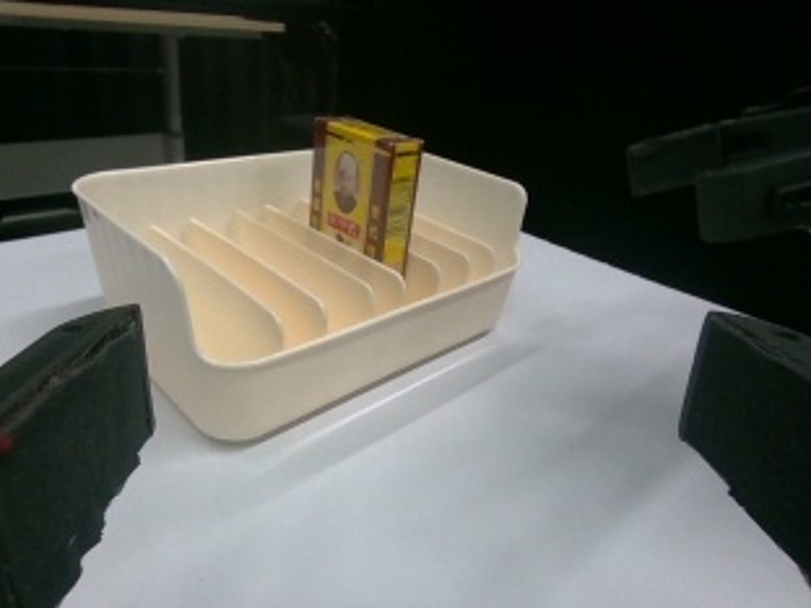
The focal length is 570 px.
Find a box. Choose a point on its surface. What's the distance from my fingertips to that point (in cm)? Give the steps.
Where the fingertips would meet: pixel (412, 349), depth: about 11.4 cm
Box: pixel (365, 157), depth: about 28.3 cm
Forward = object depth - fingertip depth = 28.3 - 11.4 = 16.9 cm
Right of the fingertips: about -0.9 cm
Down from the fingertips: about -8.5 cm
Distance = sqrt(forward^2 + right^2 + down^2) = sqrt(16.9^2 + (-0.9)^2 + (-8.5)^2) = 18.9 cm
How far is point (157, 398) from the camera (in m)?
0.28
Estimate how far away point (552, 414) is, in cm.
30.2
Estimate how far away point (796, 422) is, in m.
0.07
